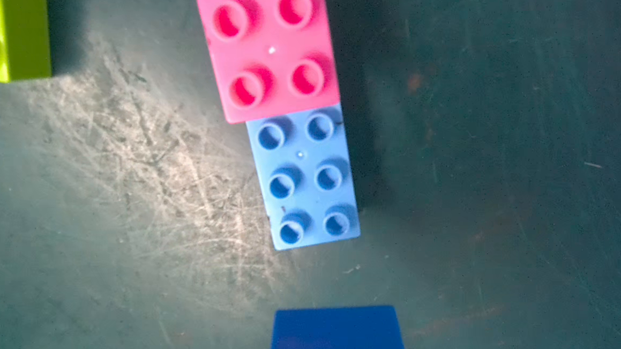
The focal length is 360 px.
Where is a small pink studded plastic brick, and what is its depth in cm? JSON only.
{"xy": [264, 19], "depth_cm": 9.6}
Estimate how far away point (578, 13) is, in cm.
13.2
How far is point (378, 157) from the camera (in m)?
0.144
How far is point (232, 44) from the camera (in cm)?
9.7
